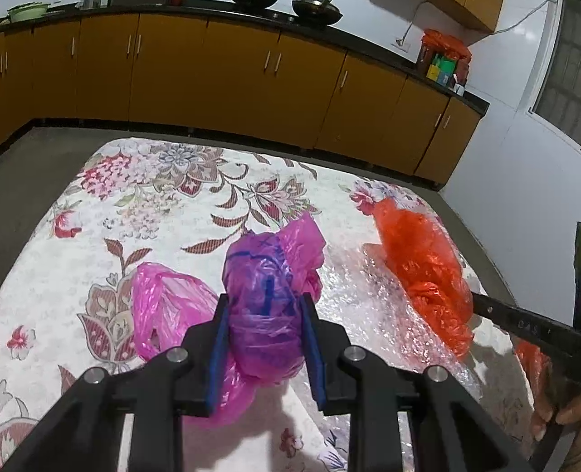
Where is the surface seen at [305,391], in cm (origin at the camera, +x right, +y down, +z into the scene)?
(1.2, 10.4, 16.8)

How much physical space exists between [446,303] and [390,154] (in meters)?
1.729

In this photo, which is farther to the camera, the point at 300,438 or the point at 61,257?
the point at 61,257

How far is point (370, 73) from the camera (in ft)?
4.436

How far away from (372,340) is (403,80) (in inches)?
66.00

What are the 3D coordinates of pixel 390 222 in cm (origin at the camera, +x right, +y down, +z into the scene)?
(9.3, -1.2, 24.7)

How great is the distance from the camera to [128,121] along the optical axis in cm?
131.0

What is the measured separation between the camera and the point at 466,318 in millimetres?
212

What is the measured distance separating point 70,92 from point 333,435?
6.109 ft

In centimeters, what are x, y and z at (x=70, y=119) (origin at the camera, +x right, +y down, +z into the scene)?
(-134.8, -73.2, 121.8)

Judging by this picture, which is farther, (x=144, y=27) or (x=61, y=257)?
(x=144, y=27)

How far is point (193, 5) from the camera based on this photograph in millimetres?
1292

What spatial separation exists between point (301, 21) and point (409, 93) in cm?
78.8

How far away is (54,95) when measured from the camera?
1048 mm

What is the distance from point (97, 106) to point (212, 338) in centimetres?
173.2

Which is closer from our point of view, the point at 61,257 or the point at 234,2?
the point at 61,257

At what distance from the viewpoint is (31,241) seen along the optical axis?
17.2 centimetres

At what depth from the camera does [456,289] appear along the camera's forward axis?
21.4cm

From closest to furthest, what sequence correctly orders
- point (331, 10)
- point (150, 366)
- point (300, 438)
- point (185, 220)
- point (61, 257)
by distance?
point (150, 366) → point (300, 438) → point (61, 257) → point (185, 220) → point (331, 10)

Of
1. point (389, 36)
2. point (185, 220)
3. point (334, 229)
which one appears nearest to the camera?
point (185, 220)

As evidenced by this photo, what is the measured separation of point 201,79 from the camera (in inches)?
49.24

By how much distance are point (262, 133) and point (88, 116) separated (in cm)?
107.6

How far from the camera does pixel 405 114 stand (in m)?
1.549
